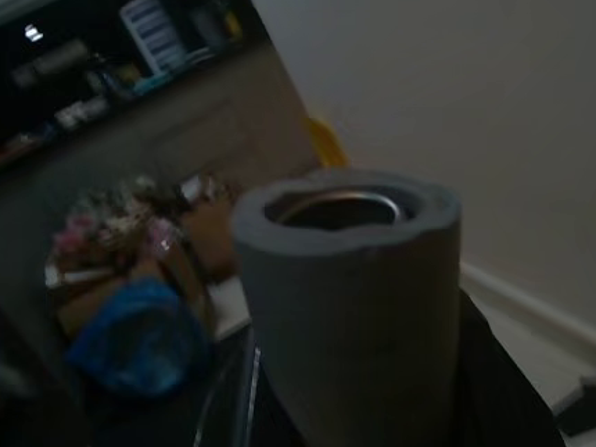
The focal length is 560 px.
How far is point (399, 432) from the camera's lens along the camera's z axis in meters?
0.07

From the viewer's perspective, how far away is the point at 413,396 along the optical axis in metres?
0.07

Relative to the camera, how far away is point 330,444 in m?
0.07

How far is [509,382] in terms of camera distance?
6.8 centimetres

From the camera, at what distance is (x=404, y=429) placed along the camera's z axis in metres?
0.07

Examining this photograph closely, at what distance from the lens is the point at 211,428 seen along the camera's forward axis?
65 millimetres

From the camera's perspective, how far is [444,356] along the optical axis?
67 mm

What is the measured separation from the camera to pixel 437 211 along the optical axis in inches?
2.66
